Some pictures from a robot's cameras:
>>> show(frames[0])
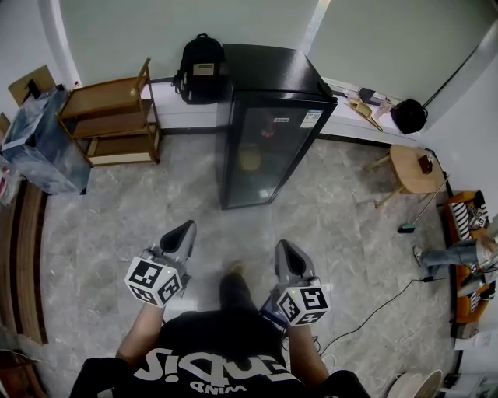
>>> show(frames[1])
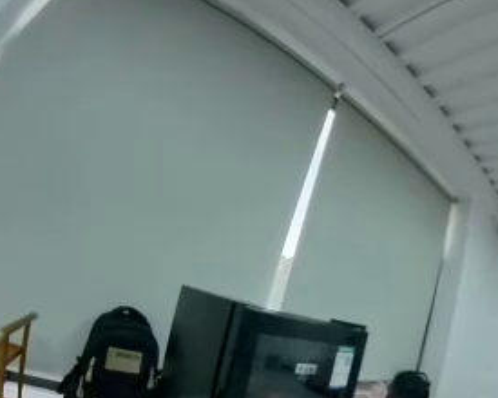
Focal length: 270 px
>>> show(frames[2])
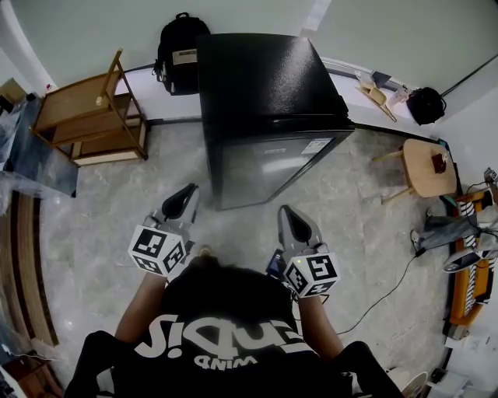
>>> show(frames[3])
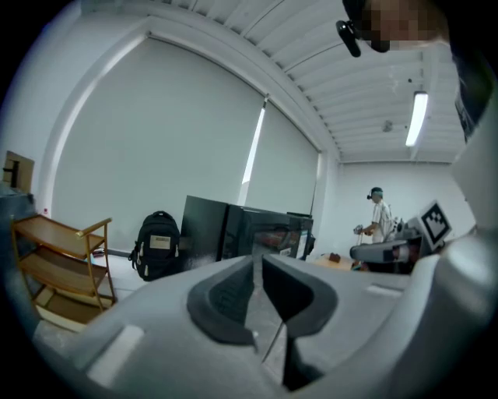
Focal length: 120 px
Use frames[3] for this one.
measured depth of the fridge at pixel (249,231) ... 0.20 m.
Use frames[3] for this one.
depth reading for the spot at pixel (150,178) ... 0.66 m.
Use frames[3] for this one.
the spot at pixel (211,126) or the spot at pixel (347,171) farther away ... The spot at pixel (347,171).
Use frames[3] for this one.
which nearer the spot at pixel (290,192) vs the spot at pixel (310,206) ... The spot at pixel (290,192).
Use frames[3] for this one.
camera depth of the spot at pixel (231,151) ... 1.06 m.
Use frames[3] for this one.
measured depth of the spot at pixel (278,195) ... 1.46 m.
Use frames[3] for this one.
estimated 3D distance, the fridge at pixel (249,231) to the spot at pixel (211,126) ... 1.05 m.
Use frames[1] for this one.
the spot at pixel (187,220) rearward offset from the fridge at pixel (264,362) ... 0.81 m.
